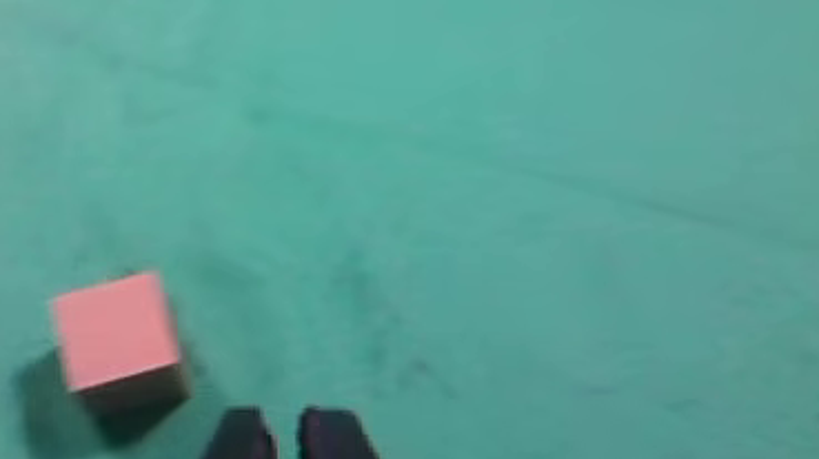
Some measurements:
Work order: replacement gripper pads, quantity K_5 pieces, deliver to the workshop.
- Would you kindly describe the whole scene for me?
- A pink cube rests on a green surface at the lower left, with a dark shadow beside it. The tips of two dark gripper fingers show at the bottom edge. The rest of the view is mostly bare surface with faint marks and a thin line running across it, and the picture is a little blurry.
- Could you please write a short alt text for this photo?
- A pink cube sits on a green surface near the tips of a dark gripper.
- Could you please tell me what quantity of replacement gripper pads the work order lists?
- The work order lists K_5 pieces.
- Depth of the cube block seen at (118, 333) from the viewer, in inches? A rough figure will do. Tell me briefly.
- The depth of the cube block seen at (118, 333) is 12 inches.
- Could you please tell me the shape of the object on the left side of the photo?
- It looks like a cube.
